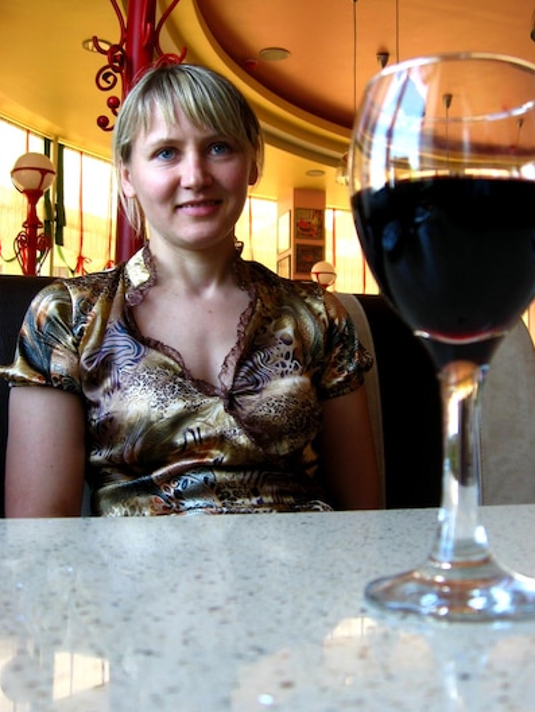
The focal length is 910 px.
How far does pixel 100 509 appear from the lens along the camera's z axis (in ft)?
4.14

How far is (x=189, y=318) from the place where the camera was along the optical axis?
1354 mm

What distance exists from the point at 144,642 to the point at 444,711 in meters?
0.11

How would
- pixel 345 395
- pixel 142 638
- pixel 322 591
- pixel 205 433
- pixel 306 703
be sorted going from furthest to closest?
pixel 345 395 → pixel 205 433 → pixel 322 591 → pixel 142 638 → pixel 306 703

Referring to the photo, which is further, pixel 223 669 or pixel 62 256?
pixel 62 256

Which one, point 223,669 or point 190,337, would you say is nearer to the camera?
point 223,669

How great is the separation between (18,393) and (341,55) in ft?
22.1

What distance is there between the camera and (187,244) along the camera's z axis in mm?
1376

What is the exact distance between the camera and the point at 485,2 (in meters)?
6.37

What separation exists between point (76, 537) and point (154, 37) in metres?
2.05

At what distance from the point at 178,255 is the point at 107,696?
1.17 meters

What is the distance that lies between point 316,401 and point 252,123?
0.45m

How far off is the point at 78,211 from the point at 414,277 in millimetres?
9260

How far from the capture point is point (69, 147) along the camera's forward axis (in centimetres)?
919

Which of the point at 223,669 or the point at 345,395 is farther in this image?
the point at 345,395

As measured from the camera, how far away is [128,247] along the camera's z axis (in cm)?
245

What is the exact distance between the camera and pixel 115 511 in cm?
123

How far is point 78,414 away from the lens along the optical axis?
1302 millimetres

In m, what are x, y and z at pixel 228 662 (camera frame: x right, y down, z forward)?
(-0.01, 0.10, 0.30)

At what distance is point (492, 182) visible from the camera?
1.25 feet

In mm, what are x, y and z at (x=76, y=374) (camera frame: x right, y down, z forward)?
(-268, 26, 1283)

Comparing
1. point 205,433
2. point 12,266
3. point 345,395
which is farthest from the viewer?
point 12,266

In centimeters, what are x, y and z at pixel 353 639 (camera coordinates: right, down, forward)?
(3, 10, 33)
